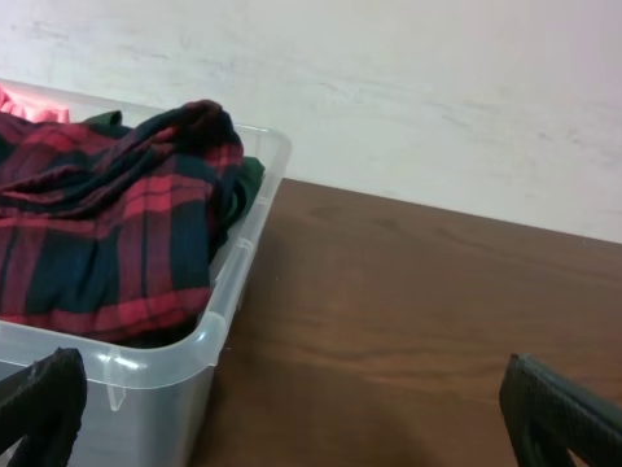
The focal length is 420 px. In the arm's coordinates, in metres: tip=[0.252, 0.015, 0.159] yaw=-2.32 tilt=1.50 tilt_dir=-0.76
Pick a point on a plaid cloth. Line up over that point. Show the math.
Plaid cloth: at (51, 218)
Where the gripper would land: below the image
Offset right in the image ≈ -0.131 m
Offset up in the image ≈ 0.139 m
Image right, in the arm's axes = (cos(yaw), sin(yaw)) = (cos(-2.32), sin(-2.32)) = (-0.681, -0.732)
Image up, in the arm's axes = (-sin(yaw), cos(yaw)) = (0.732, -0.681)
Move = offset right · image right + offset up · image up = -0.131 · (-0.681, -0.732) + 0.139 · (0.732, -0.681) = (0.191, 0.001) m
New position = tip + move = (0.252, 0.015) + (0.191, 0.001) = (0.443, 0.016) m
Length of the move = √(0.191² + 0.001²) = 0.191 m
Already lined up (within 0.02 m)? 0.191 ≥ 0.02, so no
